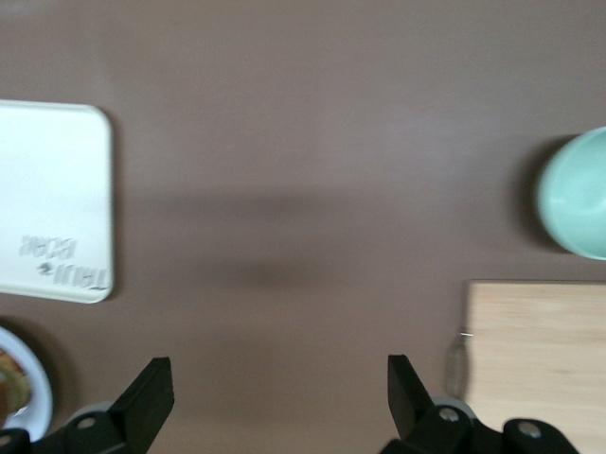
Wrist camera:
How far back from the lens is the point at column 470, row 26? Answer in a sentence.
Along the camera's viewing axis, the point at column 470, row 26 is 399 mm out.
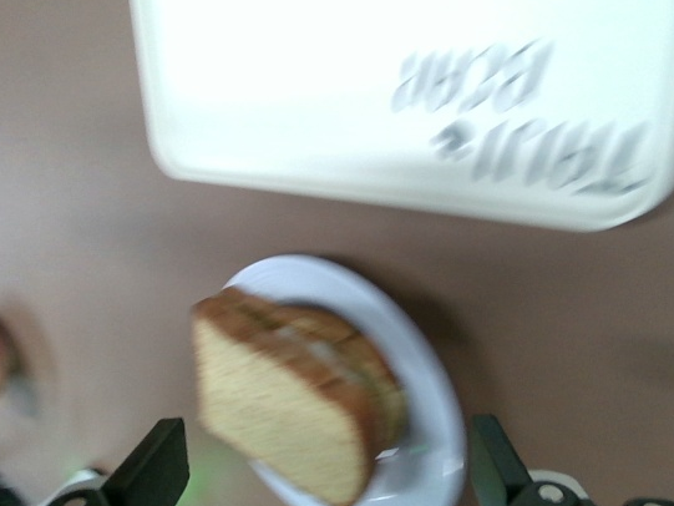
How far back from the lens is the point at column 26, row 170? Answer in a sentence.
Along the camera's viewing axis, the point at column 26, row 170 is 607 mm out.
